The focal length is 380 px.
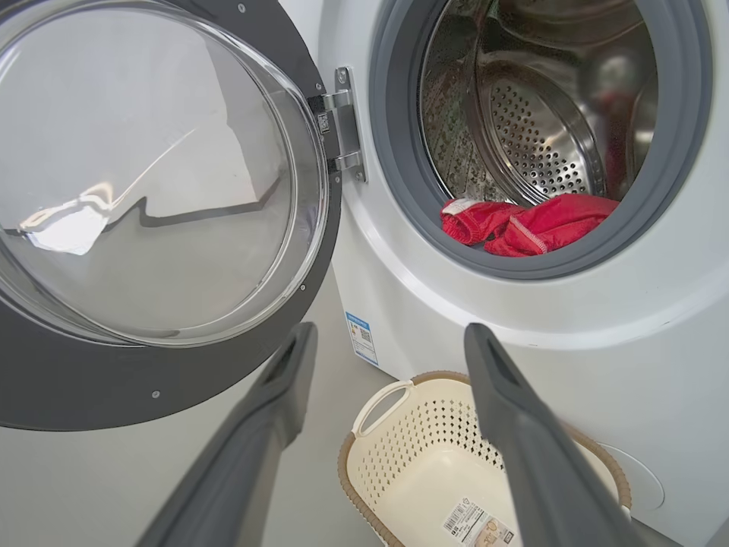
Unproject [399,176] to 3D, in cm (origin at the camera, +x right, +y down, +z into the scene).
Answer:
(4.6, -12.6, 48.0)

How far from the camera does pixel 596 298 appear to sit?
0.36 m

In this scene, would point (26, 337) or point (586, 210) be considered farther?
point (586, 210)

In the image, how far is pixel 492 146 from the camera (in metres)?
0.70

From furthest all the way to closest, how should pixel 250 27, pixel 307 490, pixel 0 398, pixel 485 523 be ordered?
pixel 307 490 > pixel 485 523 > pixel 250 27 > pixel 0 398

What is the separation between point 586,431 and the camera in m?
0.41

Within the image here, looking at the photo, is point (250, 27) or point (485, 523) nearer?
point (250, 27)

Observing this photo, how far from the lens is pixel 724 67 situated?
8.72 inches

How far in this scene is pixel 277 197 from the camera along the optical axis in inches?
17.76

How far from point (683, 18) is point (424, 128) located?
0.32 m

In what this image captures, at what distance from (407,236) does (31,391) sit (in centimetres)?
41.7

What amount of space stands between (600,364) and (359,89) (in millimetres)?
413

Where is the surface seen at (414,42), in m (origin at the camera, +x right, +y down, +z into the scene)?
(0.058, -0.265, 0.420)

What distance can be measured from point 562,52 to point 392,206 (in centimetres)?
38.1

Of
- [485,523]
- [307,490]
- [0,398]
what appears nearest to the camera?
[0,398]

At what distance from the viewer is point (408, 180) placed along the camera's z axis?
0.49 meters

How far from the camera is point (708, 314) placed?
0.28 m

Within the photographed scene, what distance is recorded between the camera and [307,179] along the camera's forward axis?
0.47 metres

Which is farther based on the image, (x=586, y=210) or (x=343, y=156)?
(x=343, y=156)

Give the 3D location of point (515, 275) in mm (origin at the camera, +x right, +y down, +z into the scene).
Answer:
(171, 2, 413)

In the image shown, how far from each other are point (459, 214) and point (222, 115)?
0.969ft

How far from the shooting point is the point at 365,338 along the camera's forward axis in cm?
70.7

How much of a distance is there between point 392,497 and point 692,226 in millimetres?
473
